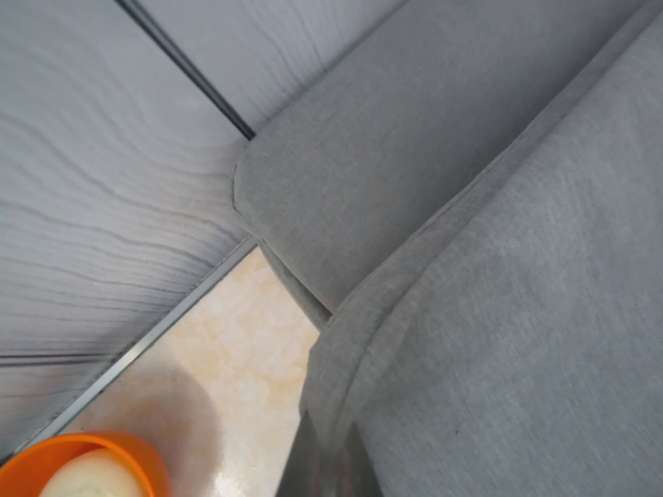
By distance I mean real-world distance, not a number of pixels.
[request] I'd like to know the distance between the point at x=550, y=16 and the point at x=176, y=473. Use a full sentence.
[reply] The straight-line distance between the point at x=550, y=16 and the point at x=176, y=473 is 410 mm.
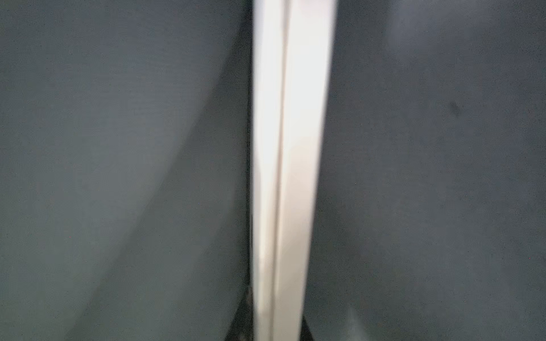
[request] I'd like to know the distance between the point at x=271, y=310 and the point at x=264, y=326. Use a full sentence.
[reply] The straight-line distance between the point at x=271, y=310 and the point at x=264, y=326 is 7 mm.
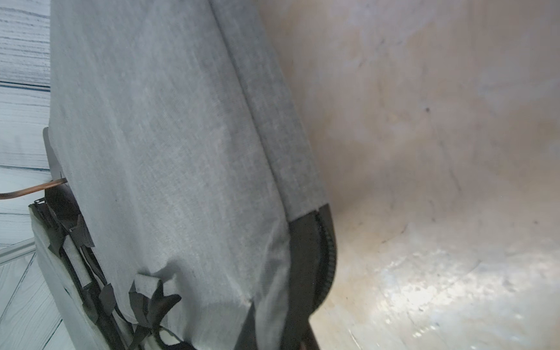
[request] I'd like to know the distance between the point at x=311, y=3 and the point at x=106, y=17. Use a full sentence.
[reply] The straight-line distance between the point at x=311, y=3 and the point at x=106, y=17 is 108 mm.
